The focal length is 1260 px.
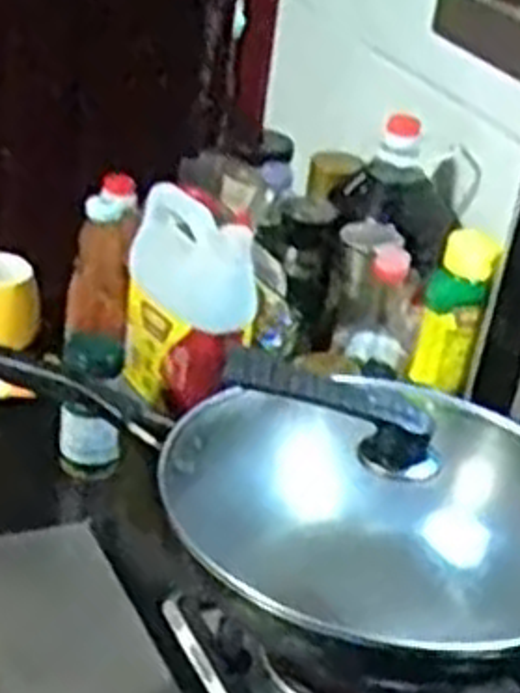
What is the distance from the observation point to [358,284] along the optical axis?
1188mm

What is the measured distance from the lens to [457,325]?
1.165 m

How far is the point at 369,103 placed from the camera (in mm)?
1517

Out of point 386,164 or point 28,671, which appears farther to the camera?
point 386,164

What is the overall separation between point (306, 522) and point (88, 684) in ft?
0.968

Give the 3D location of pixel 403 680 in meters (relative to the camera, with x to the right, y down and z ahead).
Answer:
(0.100, 0.231, 0.853)

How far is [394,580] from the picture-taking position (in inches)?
36.88

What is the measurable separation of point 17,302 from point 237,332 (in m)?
0.286

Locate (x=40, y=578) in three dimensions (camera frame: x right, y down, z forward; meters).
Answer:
(-0.191, 0.200, 1.070)

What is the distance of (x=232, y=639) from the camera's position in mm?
897

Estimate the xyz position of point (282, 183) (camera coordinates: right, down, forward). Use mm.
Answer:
(22, -162, 1307)

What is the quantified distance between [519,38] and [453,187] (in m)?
0.364

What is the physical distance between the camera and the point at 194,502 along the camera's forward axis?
0.922 meters

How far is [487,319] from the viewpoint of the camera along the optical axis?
44.81 inches

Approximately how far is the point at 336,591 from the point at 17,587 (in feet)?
0.966

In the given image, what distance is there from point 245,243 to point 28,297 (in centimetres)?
29.7

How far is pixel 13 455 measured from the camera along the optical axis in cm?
124.2

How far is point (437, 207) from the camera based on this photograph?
4.067 ft

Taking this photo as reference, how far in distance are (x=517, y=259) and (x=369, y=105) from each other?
488 millimetres
